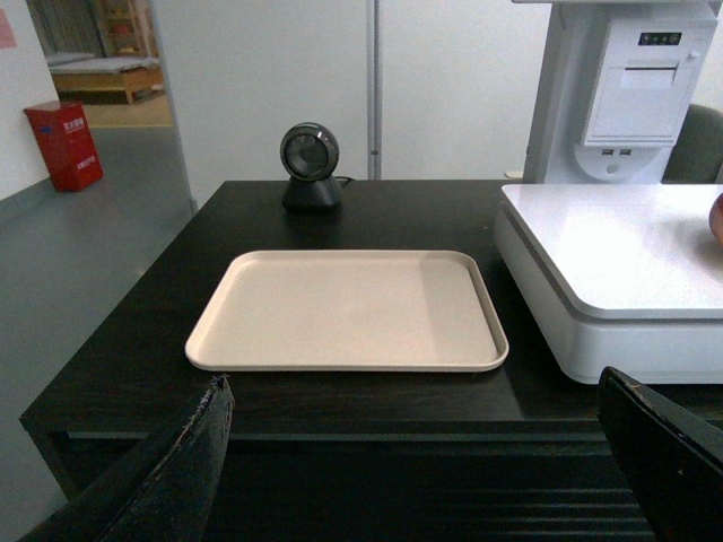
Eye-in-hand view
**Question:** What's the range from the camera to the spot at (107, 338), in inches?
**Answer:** 18.0 inches

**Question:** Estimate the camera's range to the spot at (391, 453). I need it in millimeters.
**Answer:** 362 millimeters

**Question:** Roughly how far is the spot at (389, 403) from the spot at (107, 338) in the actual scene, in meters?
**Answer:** 0.295 meters

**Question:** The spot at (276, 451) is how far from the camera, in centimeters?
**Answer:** 36.8 centimeters

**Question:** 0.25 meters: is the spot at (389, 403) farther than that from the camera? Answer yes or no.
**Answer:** yes

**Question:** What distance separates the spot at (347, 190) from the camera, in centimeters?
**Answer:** 82.4 centimeters

